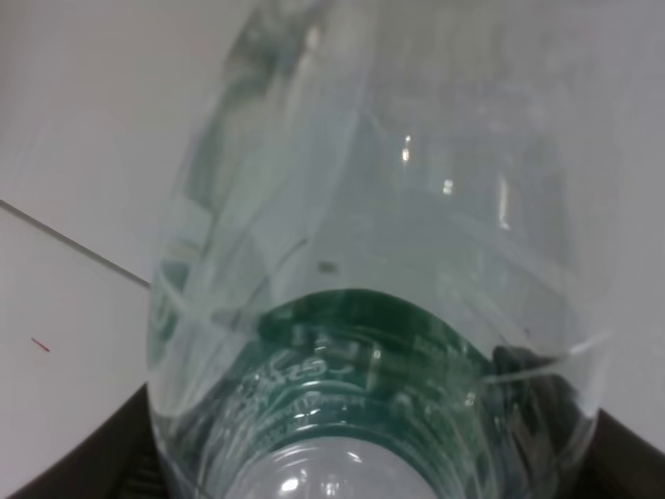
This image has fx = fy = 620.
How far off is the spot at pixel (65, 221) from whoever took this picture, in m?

~0.305m

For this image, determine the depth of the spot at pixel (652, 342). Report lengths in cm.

~25.6cm

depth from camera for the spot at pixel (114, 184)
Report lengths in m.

~0.291m

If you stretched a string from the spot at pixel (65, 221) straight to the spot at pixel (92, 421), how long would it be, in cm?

~12.9cm

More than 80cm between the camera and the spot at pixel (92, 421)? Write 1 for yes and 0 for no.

0

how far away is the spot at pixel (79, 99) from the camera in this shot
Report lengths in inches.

~10.8in

